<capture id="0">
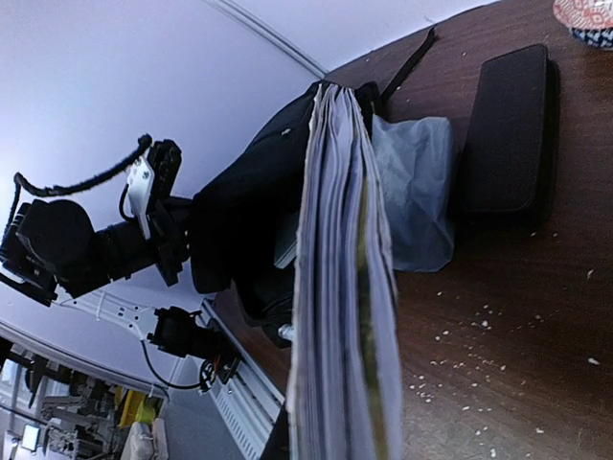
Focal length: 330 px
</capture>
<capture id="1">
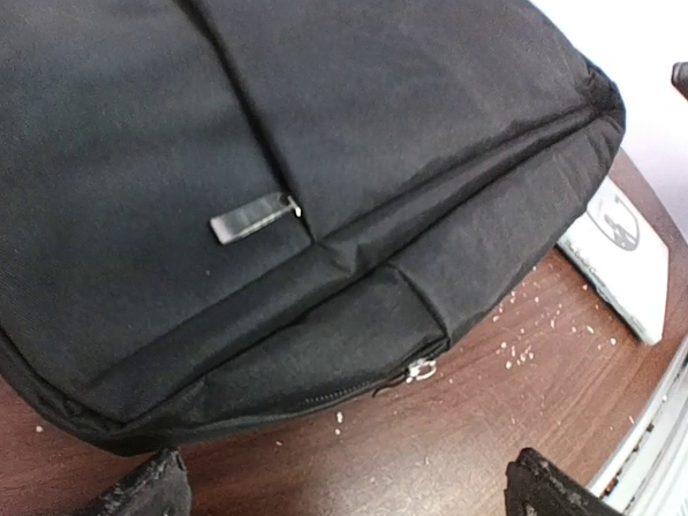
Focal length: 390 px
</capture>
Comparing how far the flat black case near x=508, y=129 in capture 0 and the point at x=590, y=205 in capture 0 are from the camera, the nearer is the point at x=590, y=205 in capture 0.
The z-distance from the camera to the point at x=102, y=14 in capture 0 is 22.9 in.
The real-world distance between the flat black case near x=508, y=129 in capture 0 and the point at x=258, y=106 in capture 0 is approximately 27.5 in.
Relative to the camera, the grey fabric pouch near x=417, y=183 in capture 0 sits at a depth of 12.0 in.
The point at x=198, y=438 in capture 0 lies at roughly 20.7 in from the camera.
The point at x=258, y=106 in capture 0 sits 32.9 in from the camera.
